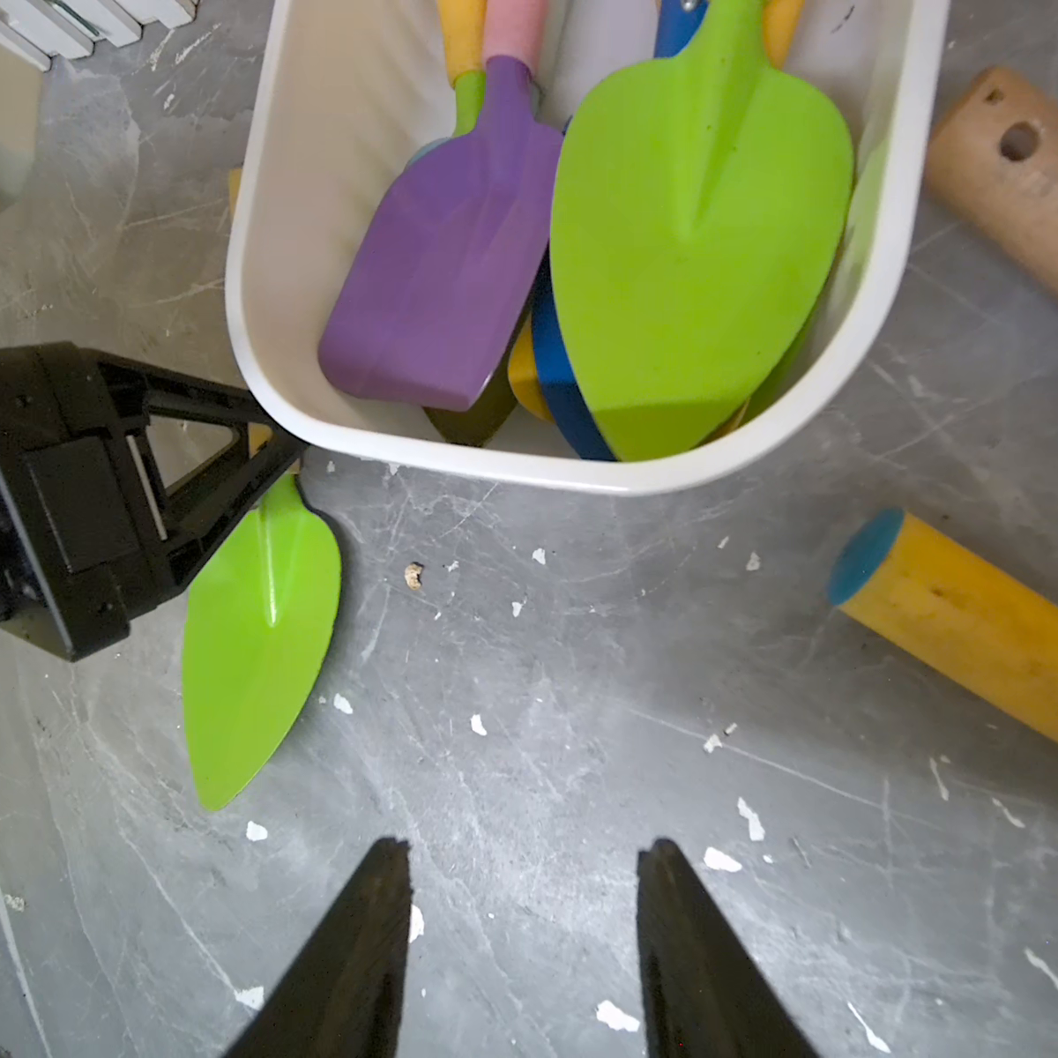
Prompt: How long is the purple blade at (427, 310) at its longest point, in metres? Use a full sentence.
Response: Tip to tip, the purple blade at (427, 310) measures about 0.100 m.

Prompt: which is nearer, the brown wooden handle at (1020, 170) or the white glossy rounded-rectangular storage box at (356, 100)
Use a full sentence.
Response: Looking at the brown wooden handle at (1020, 170) and the white glossy rounded-rectangular storage box at (356, 100), what sits nearer the lens is the brown wooden handle.

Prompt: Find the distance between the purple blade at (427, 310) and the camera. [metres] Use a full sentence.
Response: The camera is separated from the purple blade at (427, 310) by 0.177 m.

